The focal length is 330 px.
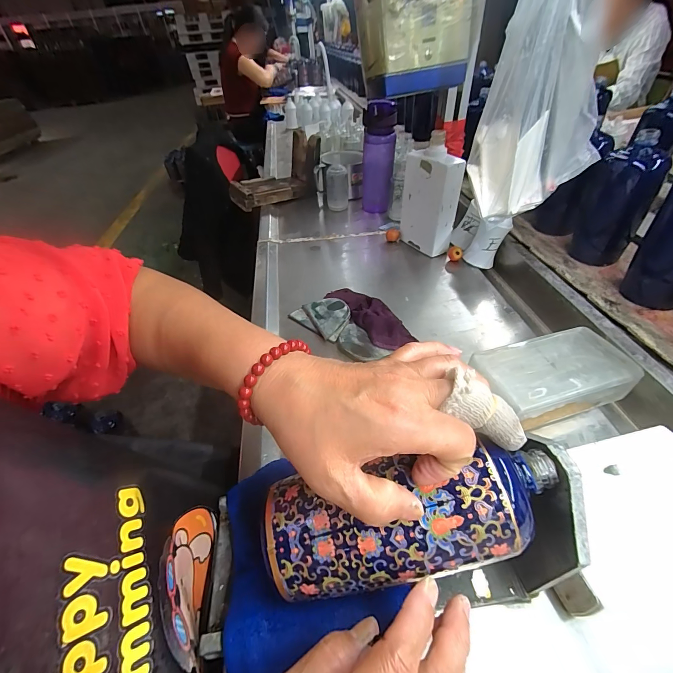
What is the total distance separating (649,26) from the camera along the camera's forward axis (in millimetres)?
1392

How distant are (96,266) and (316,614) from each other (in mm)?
296

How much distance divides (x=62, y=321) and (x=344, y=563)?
0.241m

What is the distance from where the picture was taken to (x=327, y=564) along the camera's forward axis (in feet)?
0.646

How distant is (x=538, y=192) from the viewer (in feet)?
1.603

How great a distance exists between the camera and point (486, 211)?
1.486 ft

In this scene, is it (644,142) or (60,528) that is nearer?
(60,528)

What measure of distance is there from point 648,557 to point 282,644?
0.281 m

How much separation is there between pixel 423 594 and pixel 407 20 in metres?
0.655

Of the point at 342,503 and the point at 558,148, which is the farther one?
the point at 558,148

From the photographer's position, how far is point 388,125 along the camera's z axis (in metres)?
0.717

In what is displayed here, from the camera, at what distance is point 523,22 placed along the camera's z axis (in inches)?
13.89

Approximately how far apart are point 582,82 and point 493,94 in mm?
112

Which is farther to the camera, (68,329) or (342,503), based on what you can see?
(68,329)

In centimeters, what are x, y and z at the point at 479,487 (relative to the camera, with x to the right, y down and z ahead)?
(8.2, 8.7, 19.1)

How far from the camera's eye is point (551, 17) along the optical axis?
0.341 metres

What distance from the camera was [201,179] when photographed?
47.37 inches

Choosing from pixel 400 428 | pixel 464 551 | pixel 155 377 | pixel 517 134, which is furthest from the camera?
pixel 155 377

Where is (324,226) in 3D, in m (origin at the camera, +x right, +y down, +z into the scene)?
(-0.029, -0.275, 0.833)

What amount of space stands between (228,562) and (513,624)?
0.757 feet

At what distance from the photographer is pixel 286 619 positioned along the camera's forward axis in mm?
216

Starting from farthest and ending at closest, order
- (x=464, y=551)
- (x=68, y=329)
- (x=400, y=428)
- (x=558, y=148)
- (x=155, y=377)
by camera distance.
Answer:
(x=155, y=377)
(x=558, y=148)
(x=68, y=329)
(x=464, y=551)
(x=400, y=428)

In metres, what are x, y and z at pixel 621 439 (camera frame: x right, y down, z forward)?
(0.271, 0.098, 0.316)
